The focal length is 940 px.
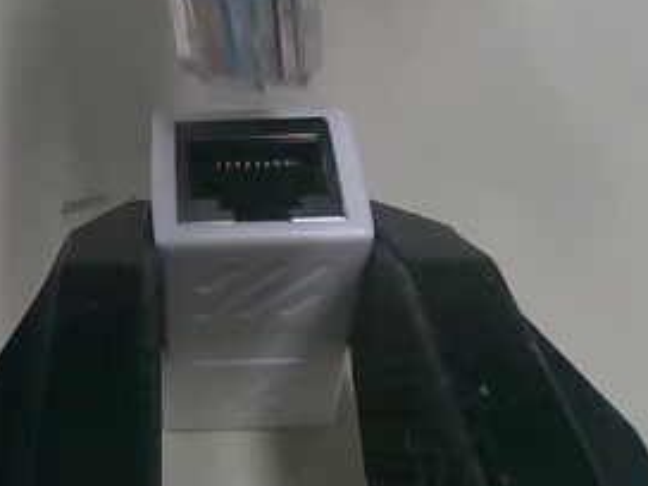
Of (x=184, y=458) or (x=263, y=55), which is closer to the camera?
(x=263, y=55)

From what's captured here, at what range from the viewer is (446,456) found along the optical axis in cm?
7.0

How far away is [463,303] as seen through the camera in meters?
0.079

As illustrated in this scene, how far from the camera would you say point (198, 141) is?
90 mm

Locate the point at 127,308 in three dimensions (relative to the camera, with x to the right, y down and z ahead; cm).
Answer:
(-1.6, 0.5, 7.5)

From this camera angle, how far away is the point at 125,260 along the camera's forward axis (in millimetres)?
80

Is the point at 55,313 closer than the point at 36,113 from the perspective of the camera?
Yes

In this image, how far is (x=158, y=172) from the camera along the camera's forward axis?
88 mm

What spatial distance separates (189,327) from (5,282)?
1.62 inches

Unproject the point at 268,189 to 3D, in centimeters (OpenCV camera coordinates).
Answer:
(-0.5, -0.5, 8.8)

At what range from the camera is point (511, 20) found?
0.172 metres

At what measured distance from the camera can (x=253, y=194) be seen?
8.8cm

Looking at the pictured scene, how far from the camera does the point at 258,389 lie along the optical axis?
0.339 feet

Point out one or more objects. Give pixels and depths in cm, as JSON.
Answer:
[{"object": "tiny white boxy plastic coupler", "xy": [251, 263], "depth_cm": 8.7}]

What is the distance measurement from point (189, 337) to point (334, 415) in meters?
0.025

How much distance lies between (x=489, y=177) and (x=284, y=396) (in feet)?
0.187

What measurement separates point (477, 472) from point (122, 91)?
99 mm

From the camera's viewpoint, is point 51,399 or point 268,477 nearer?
point 51,399
